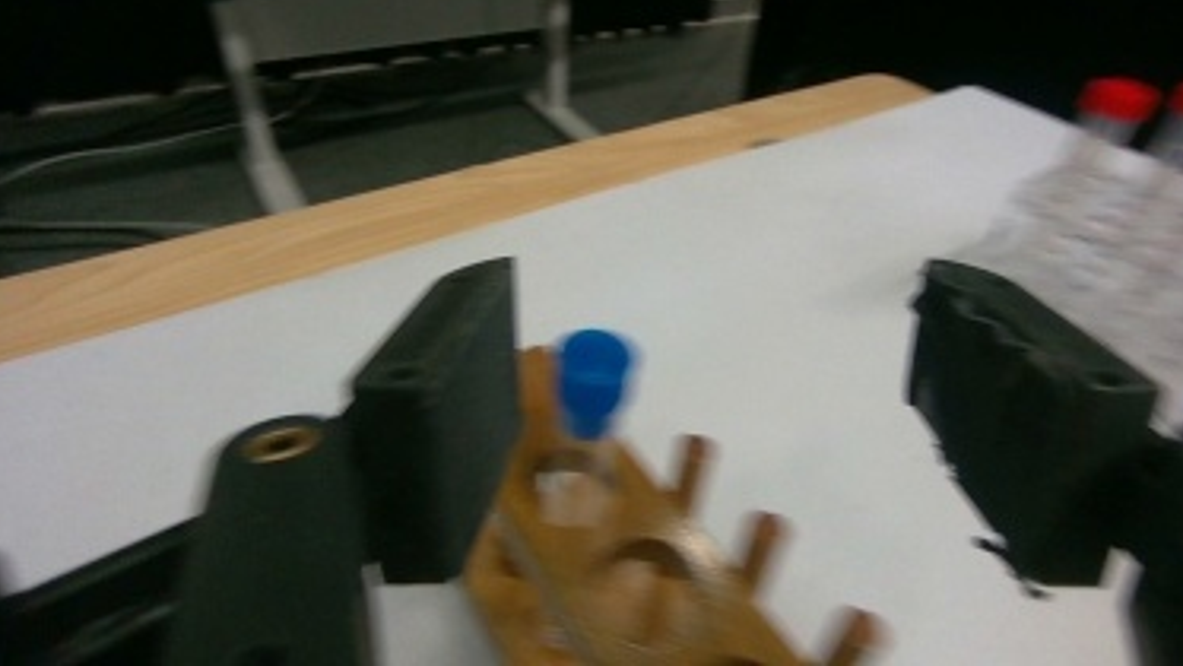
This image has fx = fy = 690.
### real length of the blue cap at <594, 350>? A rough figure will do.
1 in

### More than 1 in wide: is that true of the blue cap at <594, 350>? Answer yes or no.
no

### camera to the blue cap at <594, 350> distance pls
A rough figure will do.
6 in

